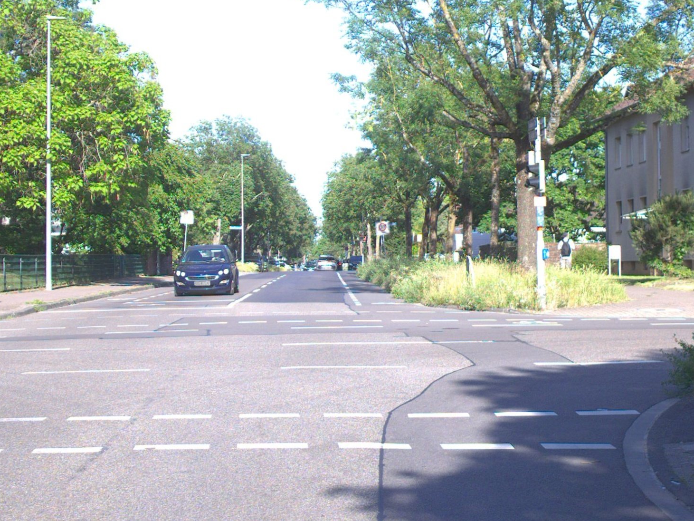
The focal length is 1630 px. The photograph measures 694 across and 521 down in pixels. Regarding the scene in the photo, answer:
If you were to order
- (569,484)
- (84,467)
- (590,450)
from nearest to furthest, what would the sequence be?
(569,484) → (84,467) → (590,450)

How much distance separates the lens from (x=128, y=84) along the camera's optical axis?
173ft

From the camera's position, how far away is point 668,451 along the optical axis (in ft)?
37.2

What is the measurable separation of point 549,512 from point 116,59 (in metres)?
45.4

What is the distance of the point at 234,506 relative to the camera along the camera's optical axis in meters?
9.11

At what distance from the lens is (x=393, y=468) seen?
34.8ft

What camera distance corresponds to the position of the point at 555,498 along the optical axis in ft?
31.0

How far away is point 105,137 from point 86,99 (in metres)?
1.93

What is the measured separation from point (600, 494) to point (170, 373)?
30.0 feet

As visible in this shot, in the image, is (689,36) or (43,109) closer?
(689,36)

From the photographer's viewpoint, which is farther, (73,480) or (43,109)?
(43,109)

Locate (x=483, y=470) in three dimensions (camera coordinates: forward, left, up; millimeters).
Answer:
(10569, -888, -1355)

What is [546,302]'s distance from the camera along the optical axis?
32877 mm

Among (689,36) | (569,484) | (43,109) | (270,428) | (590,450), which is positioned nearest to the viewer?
(569,484)

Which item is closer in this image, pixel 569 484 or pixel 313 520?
pixel 313 520

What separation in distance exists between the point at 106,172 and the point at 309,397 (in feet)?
128

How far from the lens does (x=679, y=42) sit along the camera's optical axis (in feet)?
118

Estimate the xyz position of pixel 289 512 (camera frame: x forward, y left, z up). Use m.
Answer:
(8.94, 0.32, -1.37)

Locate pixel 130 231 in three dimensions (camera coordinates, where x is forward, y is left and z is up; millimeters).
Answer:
(68686, 9107, 1227)

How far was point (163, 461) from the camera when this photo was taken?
10.9 meters

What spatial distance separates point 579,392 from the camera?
49.8 ft

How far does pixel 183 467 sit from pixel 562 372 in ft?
26.2

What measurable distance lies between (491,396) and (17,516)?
6.93 meters
